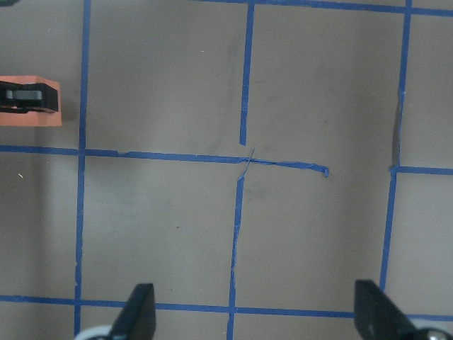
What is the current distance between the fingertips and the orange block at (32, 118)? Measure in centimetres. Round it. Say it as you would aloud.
Thirty-five centimetres.
